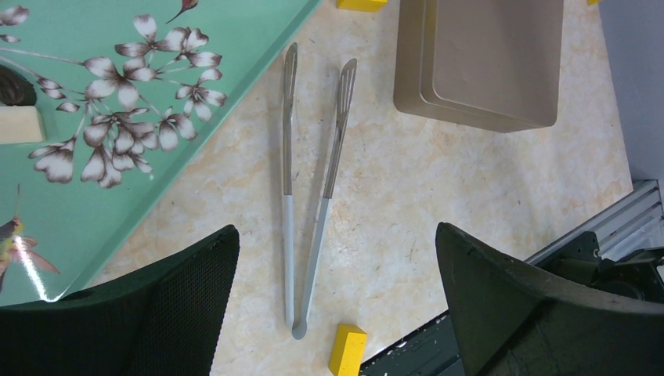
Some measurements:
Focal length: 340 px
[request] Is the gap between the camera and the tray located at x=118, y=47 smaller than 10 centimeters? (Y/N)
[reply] N
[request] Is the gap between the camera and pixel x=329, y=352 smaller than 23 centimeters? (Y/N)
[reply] N
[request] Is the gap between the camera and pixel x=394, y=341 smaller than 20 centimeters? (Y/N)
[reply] N
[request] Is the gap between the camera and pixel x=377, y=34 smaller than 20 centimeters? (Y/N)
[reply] N
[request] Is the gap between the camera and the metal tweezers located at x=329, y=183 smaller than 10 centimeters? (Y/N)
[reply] N
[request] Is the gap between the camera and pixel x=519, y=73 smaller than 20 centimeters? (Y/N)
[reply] N
